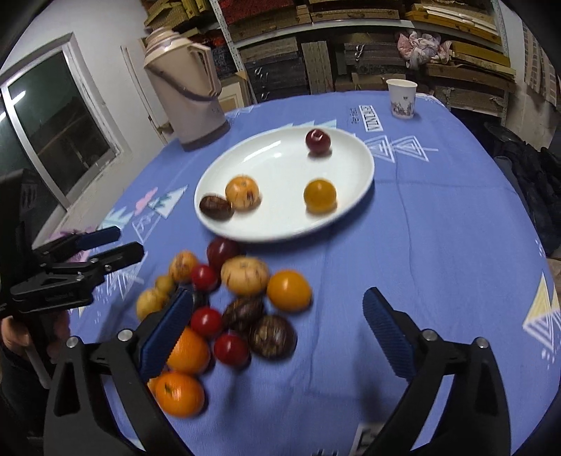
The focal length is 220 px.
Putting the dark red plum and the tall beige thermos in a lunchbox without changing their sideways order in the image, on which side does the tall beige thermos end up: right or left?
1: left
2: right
1
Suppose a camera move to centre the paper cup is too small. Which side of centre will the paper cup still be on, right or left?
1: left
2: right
2
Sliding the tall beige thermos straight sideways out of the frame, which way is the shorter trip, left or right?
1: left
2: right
1
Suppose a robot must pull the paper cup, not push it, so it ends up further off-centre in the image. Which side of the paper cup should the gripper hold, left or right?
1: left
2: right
2
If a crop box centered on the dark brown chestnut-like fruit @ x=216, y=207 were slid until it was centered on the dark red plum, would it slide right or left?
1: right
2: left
1
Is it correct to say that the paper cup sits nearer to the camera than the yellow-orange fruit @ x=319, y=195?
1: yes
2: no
2
